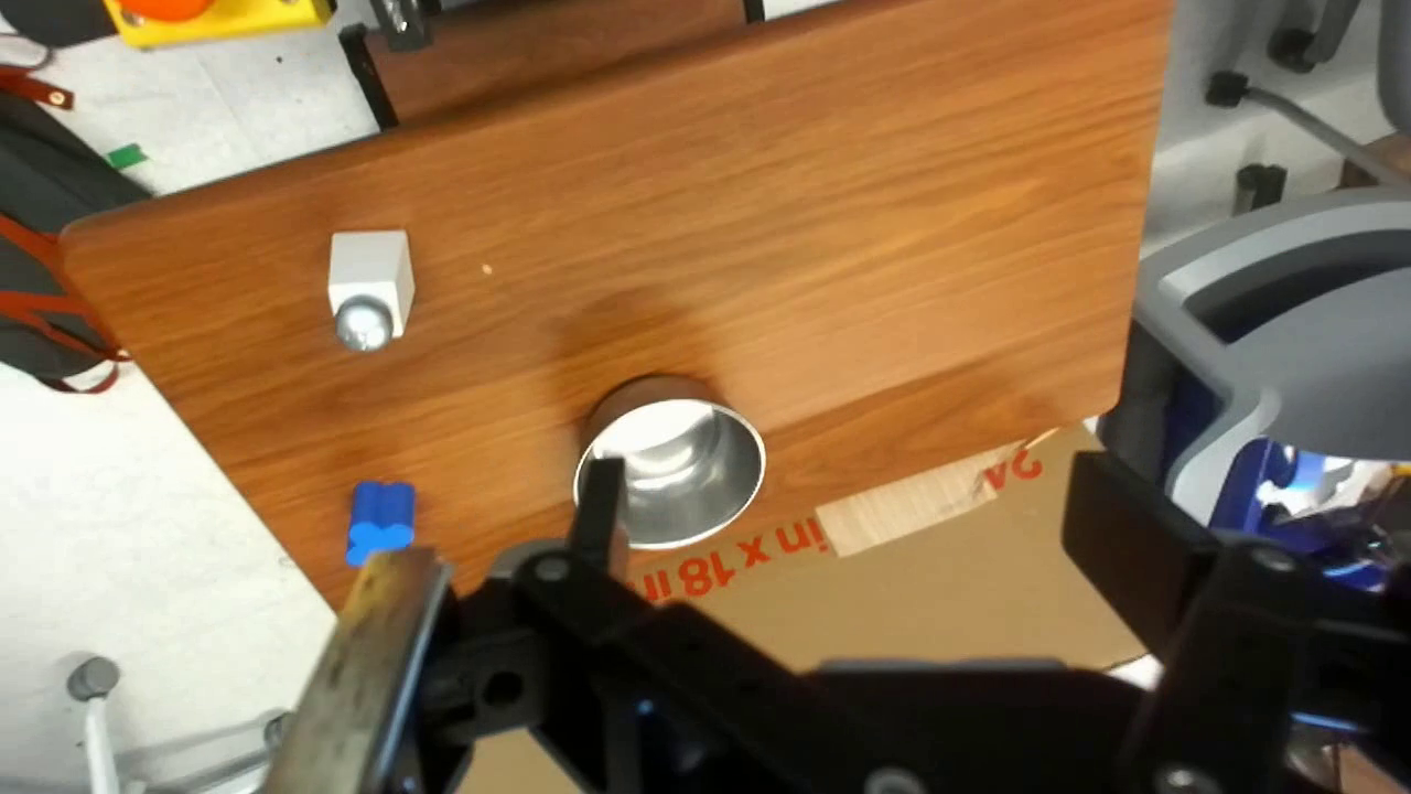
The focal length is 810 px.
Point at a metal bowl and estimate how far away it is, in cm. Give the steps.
Pixel: (688, 444)
Edges: (596, 408), (734, 518)
Size in pixels = sqrt((734 - 596)**2 + (518 - 408)**2) = 176 px
Physical size ~ 11.4 cm
Distance = focal length * physical size / size in pixels = 810 * 11.4 / 176 = 52.5 cm
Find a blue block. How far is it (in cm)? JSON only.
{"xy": [384, 500], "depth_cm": 48.9}
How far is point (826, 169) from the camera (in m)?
0.458
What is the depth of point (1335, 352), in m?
0.904
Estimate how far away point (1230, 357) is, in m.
0.857
